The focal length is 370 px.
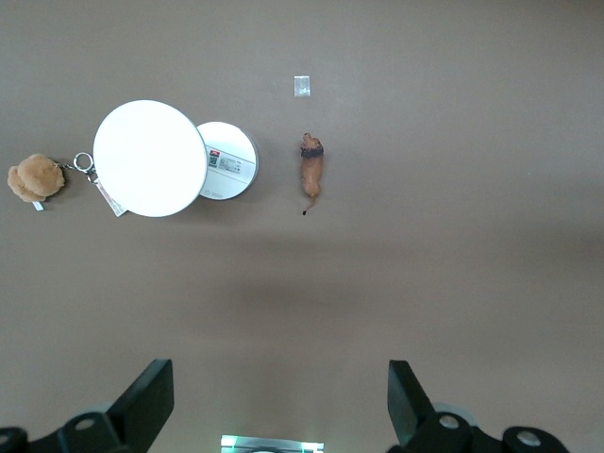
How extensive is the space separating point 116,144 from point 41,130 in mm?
321

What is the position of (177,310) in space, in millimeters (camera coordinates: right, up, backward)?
(-223, -140, -641)

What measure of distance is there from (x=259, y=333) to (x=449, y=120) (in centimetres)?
48.1

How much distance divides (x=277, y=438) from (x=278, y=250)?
0.372m

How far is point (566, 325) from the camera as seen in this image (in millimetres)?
651

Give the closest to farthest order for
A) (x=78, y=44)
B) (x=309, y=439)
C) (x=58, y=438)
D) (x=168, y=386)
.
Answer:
1. (x=58, y=438)
2. (x=168, y=386)
3. (x=78, y=44)
4. (x=309, y=439)

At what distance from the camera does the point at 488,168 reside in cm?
59.4

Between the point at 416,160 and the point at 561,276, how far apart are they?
1.088 feet

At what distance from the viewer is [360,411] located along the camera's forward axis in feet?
2.248

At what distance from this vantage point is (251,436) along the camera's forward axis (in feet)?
2.282

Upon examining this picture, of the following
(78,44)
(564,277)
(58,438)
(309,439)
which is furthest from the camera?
(309,439)

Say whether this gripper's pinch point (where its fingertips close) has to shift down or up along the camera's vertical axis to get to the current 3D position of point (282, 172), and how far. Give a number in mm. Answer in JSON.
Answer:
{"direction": "up", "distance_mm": 157}

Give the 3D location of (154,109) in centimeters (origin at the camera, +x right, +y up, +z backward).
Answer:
(-14.9, 12.0, -35.9)

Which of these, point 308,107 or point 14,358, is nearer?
point 308,107

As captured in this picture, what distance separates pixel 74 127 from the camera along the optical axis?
1.893ft

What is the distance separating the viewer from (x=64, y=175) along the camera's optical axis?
23.30 inches

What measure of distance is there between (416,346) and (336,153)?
1.224 ft

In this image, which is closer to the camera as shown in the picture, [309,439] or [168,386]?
[168,386]

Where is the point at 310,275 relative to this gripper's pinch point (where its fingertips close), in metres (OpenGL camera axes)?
(0.019, -0.014, -0.465)

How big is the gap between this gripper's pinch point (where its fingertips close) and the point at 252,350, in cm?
52.4

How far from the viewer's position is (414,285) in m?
0.634

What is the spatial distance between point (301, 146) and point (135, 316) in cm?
41.7

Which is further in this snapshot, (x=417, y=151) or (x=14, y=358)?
(x=14, y=358)

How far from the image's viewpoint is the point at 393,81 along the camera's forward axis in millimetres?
566

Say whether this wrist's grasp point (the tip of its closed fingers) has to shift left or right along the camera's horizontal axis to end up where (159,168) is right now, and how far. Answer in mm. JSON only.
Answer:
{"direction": "left", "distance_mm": 139}

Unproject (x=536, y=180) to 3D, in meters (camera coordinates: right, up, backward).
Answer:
(0.382, 0.082, -0.598)

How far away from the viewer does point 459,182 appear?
59.8cm
